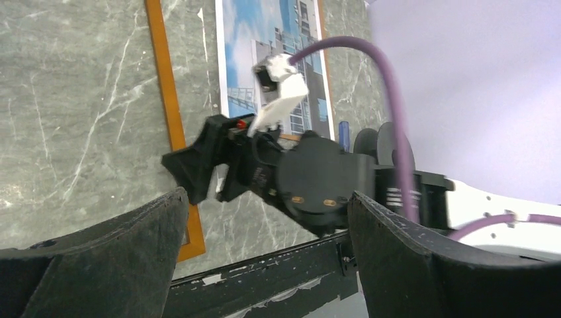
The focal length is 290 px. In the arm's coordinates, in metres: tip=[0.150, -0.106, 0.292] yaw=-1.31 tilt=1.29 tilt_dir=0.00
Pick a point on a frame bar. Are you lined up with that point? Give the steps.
Frame bar: pixel (165, 87)
Where the gripper would land if lowered straight down: (122, 223)
Gap right in the image: about 0.023 m
Gap up in the image: about 0.197 m
Image right, in the arm's axes = (cos(yaw), sin(yaw)) = (cos(-1.31), sin(-1.31)) = (0.258, -0.966)
Image up, in the arm's axes = (-sin(yaw), cos(yaw)) = (0.966, 0.258)
Move = gap right * image right + gap up * image up = 0.023 * (0.258, -0.966) + 0.197 * (0.966, 0.258) = (0.196, 0.029) m
New position = tip + move = (0.150, -0.106) + (0.196, 0.029) = (0.346, -0.077) m
Distance to move = sqrt(0.196^2 + 0.029^2) = 0.198 m
Lined up (within 0.02 m)? 0.198 >= 0.02, so no
